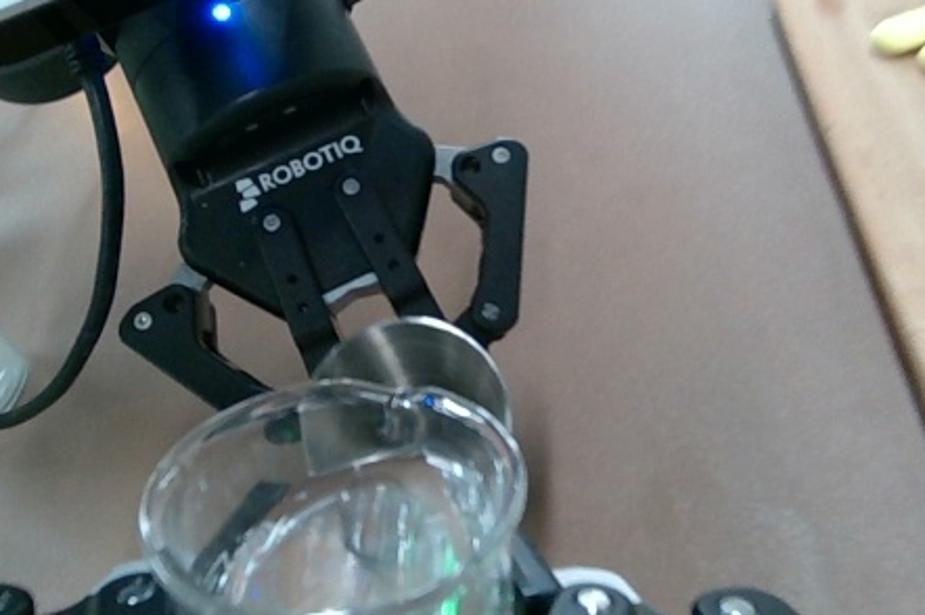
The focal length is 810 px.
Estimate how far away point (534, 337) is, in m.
0.350
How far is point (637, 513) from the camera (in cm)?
27.9
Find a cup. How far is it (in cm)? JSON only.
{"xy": [327, 530], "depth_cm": 13.5}
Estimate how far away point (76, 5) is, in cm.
17.4
